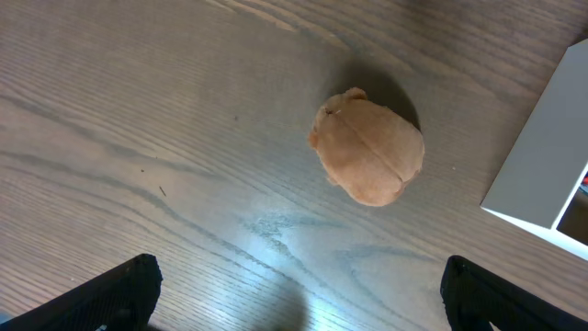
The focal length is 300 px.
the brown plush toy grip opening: 10.1 cm.
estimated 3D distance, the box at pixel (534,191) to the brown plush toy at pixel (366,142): 14.6 cm.
